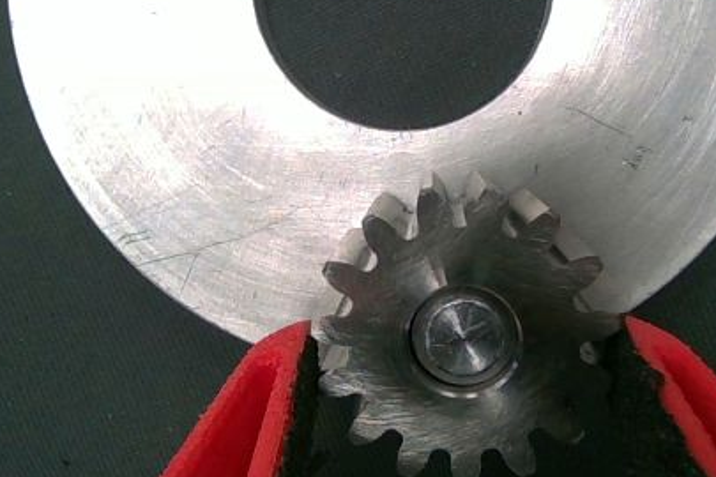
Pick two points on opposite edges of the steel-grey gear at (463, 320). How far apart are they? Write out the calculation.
Actual size ≈ 4.0 cm
Opposite edges: (412, 474), (505, 197)
Apparent size = sqrt((505 - 412)^2 + (474 - 197)^2) = 292 px
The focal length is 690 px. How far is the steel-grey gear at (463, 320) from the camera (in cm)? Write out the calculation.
Distance from the camera = focal length * actual size / apparent size = 690 * 4.0 / 292 = 9.5 cm
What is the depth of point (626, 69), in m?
0.11
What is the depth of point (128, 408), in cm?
12.7
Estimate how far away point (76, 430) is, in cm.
12.8
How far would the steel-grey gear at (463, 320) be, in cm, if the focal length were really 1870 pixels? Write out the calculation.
Distance from the camera = focal length * actual size / apparent size = 1870 * 4.0 / 292 = 25.6 cm
